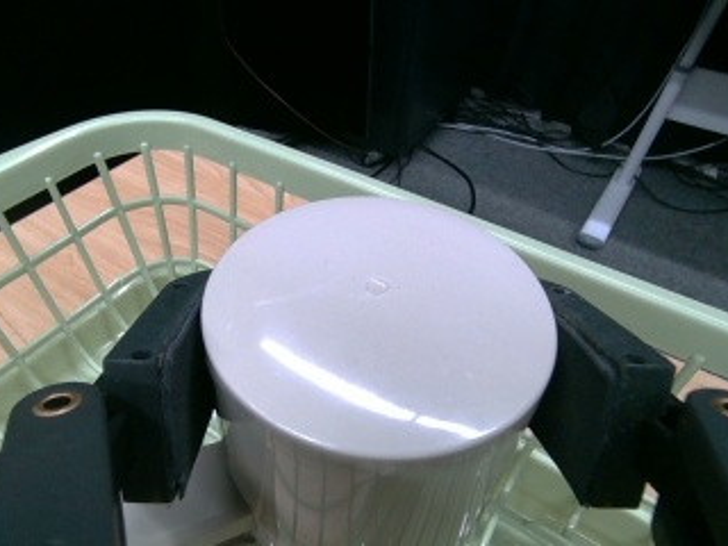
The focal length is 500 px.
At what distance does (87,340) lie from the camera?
10.78 inches

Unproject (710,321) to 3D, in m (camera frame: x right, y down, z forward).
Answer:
(0.113, 0.016, 0.173)

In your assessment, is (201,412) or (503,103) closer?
(201,412)

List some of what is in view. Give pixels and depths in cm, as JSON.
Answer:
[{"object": "white cup", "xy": [378, 342], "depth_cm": 7.5}]

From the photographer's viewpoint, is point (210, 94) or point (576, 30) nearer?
point (210, 94)

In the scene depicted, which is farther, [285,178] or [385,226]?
[285,178]

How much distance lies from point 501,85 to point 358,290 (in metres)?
2.12

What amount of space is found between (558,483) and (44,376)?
0.881 feet

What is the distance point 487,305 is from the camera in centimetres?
8.3

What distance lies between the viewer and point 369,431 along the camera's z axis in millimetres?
65

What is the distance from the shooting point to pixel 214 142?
0.24m

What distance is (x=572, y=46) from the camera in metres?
1.73

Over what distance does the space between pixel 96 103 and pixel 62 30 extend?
173 mm

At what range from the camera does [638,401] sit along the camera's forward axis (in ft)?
0.24

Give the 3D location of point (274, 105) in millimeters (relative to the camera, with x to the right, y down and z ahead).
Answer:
(-300, -553, 1612)

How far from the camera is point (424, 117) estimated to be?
5.577 ft

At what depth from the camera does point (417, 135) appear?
1.72 metres

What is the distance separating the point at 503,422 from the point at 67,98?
1.27 metres
